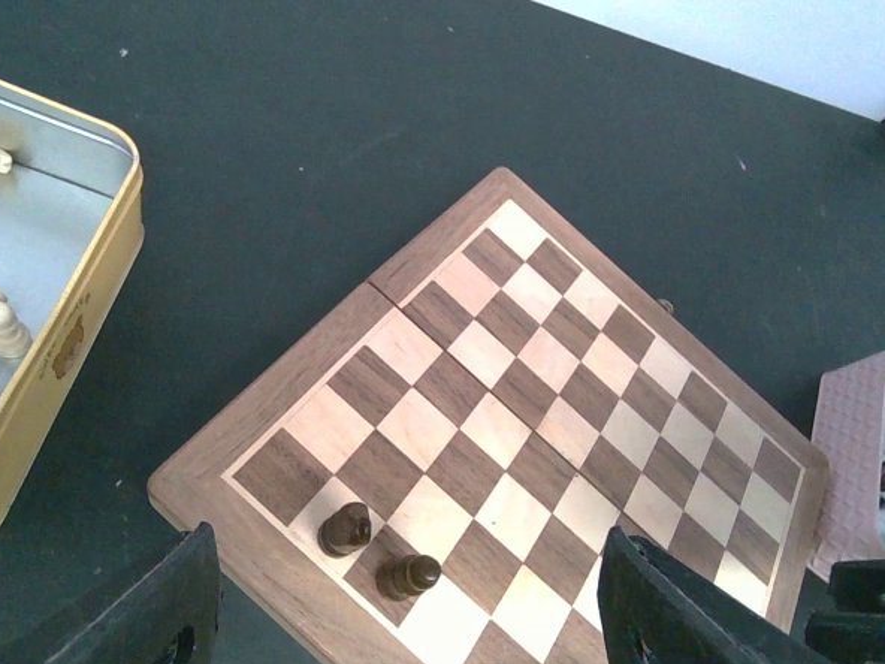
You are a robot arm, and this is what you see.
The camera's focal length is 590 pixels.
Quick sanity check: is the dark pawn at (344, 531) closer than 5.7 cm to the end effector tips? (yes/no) No
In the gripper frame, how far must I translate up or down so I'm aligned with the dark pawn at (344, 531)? 7.7 cm down
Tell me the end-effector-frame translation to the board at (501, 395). 4.4 cm right, 7.4 cm down, 19.4 cm forward
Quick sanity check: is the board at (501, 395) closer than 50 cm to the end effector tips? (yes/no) Yes
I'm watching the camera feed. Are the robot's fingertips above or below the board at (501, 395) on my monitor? Below
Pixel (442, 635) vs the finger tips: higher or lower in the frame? Lower
